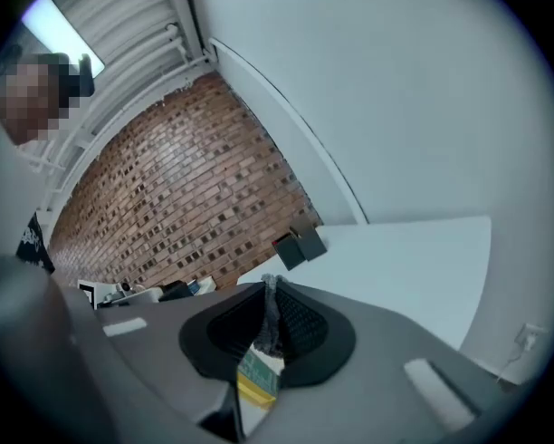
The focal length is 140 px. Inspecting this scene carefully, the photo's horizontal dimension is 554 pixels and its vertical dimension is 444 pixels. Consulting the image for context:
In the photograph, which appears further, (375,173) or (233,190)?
(233,190)

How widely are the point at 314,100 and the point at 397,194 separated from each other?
1.299 feet

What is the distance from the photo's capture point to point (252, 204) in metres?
0.831

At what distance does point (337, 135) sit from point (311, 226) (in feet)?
1.088

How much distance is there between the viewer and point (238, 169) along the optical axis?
81.8 cm

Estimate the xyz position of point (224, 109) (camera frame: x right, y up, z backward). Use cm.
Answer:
(-39.4, 84.1, -79.4)

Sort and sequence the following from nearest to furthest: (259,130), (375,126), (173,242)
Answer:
1. (375,126)
2. (173,242)
3. (259,130)

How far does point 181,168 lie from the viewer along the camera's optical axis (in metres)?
0.766

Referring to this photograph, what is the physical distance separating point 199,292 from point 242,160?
33.09 inches

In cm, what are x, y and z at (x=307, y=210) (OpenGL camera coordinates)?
(19.8, 7.4, -87.4)

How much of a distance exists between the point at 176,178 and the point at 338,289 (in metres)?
1.047

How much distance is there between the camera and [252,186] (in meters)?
0.830

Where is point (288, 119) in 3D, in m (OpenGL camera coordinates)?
(0.055, 0.481, -0.542)

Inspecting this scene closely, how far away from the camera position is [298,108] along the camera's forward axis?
0.444m

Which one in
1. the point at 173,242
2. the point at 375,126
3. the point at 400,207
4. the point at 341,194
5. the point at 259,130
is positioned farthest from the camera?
the point at 259,130

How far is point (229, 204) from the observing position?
813 millimetres

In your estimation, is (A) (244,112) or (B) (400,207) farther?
(A) (244,112)

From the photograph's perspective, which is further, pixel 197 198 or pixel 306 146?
pixel 197 198

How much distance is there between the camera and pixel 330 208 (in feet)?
2.262

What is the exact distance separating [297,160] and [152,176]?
1.006m

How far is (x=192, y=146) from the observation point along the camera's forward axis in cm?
77.3

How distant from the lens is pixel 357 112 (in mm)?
268

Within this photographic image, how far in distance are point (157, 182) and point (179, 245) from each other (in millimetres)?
468
